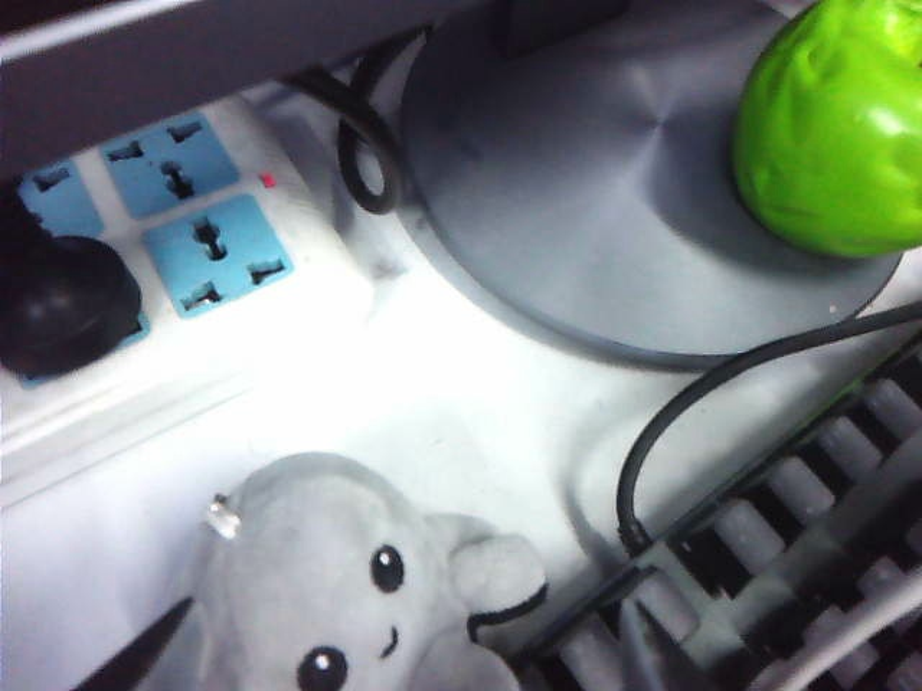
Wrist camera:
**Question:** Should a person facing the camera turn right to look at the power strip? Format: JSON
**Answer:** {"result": "yes"}

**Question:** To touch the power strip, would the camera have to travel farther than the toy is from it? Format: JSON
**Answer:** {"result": "yes"}

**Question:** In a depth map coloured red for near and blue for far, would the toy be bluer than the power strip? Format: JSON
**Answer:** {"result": "no"}

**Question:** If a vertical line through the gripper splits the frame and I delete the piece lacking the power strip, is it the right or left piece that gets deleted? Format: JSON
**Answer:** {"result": "right"}

